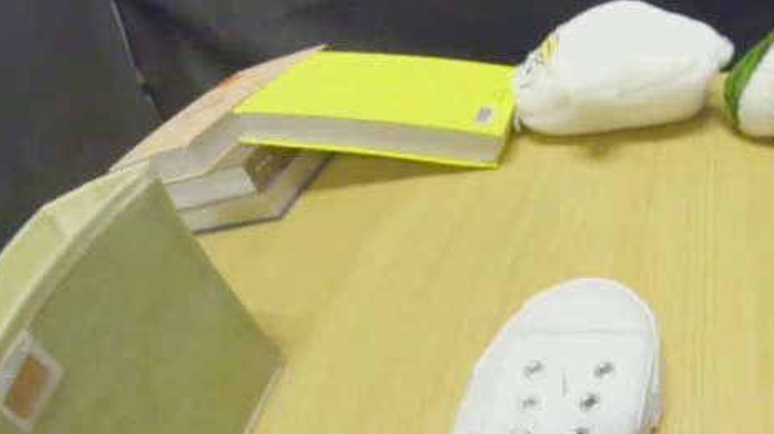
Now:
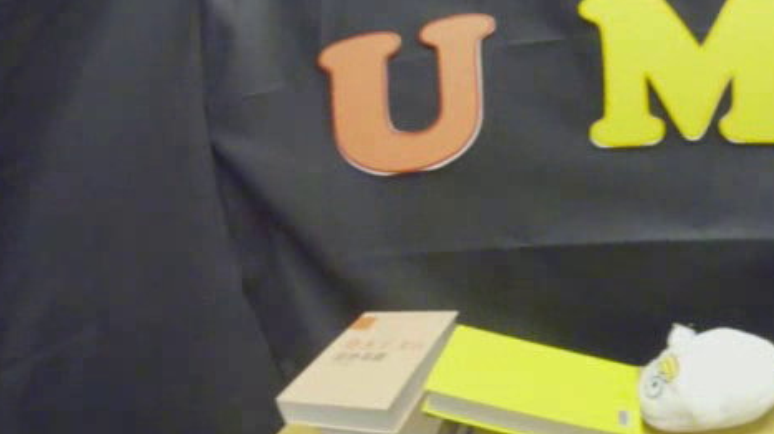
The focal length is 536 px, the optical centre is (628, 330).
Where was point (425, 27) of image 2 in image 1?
out of view
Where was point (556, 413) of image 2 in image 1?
[387, 125]
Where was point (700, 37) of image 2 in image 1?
out of view
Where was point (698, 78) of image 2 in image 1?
out of view
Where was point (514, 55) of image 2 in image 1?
out of view
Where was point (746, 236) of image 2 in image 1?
out of view
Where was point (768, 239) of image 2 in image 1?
out of view
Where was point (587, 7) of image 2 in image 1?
out of view
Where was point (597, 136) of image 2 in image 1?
out of view
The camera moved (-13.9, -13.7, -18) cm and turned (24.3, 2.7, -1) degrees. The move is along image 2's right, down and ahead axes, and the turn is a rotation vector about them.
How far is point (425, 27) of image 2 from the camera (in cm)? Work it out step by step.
Same point in image 1: out of view, so can't triangulate
Depth ≈ 73.3 cm
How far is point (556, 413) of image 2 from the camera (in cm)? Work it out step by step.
Same point in image 1: (387, 125)
Lens distortion: too large to triangulate
Depth ≈ 60.8 cm
